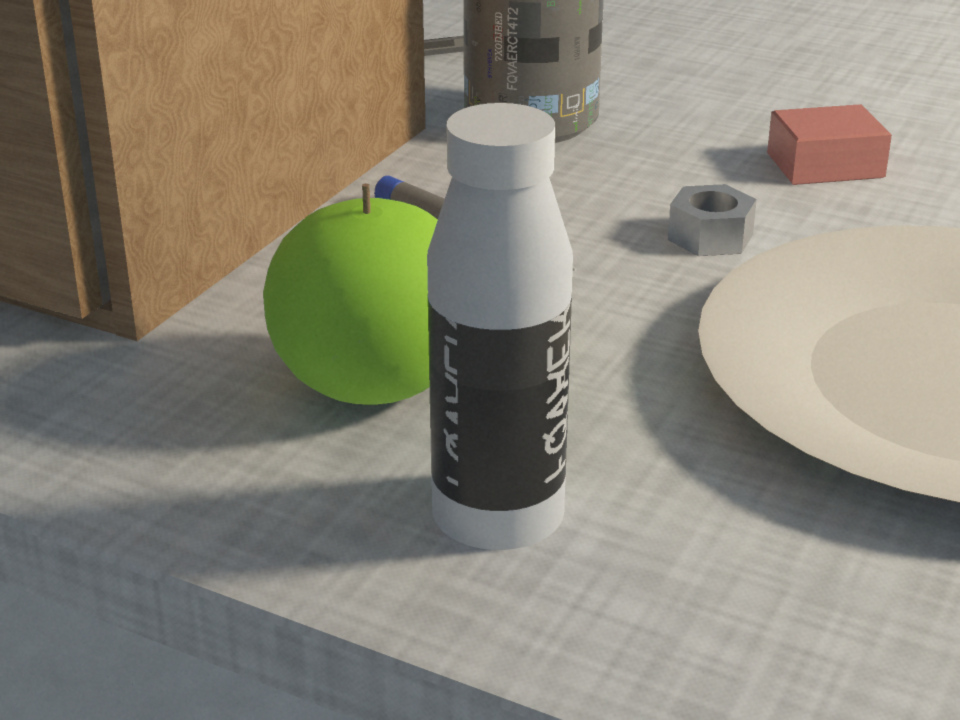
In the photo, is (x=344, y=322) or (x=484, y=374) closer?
(x=484, y=374)

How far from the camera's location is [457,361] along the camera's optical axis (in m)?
0.46

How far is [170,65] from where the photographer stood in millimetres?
572

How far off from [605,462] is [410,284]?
88 mm

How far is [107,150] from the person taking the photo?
0.55m

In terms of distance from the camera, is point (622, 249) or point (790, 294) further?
point (622, 249)

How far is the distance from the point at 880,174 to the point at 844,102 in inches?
3.60

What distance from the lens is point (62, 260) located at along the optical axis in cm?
57.4

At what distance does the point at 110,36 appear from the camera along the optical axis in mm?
538

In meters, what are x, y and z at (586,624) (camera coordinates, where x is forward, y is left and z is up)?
(0.457, -0.031, -0.077)

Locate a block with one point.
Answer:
(828, 144)

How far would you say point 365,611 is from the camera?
1.515 feet

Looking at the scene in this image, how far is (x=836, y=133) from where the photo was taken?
2.309 feet

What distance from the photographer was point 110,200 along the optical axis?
1.854 ft

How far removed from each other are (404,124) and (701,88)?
0.17 m

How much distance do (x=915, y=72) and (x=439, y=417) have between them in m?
0.46

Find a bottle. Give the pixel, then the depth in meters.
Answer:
(499,332), 0.446 meters

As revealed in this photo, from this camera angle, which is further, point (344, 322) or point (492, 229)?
point (344, 322)

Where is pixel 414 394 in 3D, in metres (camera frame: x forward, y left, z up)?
(0.545, 0.023, -0.012)
